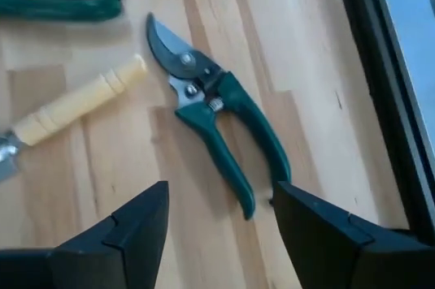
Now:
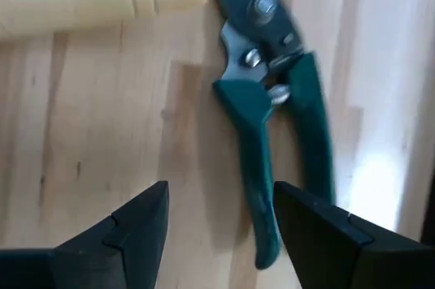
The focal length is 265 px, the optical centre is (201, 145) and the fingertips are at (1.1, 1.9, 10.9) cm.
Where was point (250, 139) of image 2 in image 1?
[208, 137]
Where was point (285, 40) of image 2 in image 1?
[206, 72]
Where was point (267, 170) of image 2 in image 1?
[226, 152]
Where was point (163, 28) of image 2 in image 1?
[136, 93]
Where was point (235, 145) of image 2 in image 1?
[203, 145]
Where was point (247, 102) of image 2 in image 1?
[198, 116]
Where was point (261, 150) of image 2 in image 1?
[217, 141]
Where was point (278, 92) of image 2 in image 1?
[215, 103]
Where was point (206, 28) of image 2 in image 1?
[160, 83]
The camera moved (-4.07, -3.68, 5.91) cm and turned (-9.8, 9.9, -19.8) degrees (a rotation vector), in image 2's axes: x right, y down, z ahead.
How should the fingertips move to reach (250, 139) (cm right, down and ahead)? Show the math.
Same point in image 1: (208, 137)
Lens distortion: small
Without the rotation = (208, 137) rotated by (9.8, -9.9, 19.8) degrees = (173, 86)
Parallax in x = 173 - 250 = -77 px
Pixels from centre = 173 - 201 = -28 px
Depth = (focal length * move right - pixels from centre * move ahead) / parallax = (265 * (-4.07) - (-28) * 5.91) / (-77) = (-1078.55 - (-165.48)) / (-77) = -913.07 / (-77) = 11.9 cm
Right of the camera = (x - centre x) * depth / focal length = (250 - 201) * 11.9 / 265 = 2.2 cm
Down from the camera = (y - centre y) * depth / focal length = (139 - 145) * 11.9 / 265 = -0.3 cm
From the fingertips = (right, down, depth) - fingertips = (2.2, -0.3, 11.9) - (1.1, 1.9, 10.9) = (1.1, -2.2, 1.0) cm
Is that point where the fingertips would close? no
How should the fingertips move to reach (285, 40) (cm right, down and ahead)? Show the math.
Same point in image 1: (206, 72)
Lens distortion: small
Without the rotation = (206, 72) rotated by (9.8, -9.9, 19.8) degrees = (194, 19)
Parallax in x = 194 - 285 = -91 px
Pixels from centre = 194 - 201 = -7 px
Depth = (focal length * move right - pixels from centre * move ahead) / parallax = (265 * (-4.07) - (-7) * 5.91) / (-91) = (-1078.55 - (-41.37)) / (-91) = -1037.18 / (-91) = 11.4 cm
Right of the camera = (x - centre x) * depth / focal length = (285 - 201) * 11.4 / 265 = 3.6 cm
Down from the camera = (y - centre y) * depth / focal length = (40 - 145) * 11.4 / 265 = -4.5 cm
From the fingertips = (right, down, depth) - fingertips = (3.6, -4.5, 11.4) - (1.1, 1.9, 10.9) = (2.5, -6.4, 0.5) cm
Is that point where the fingertips would close? no
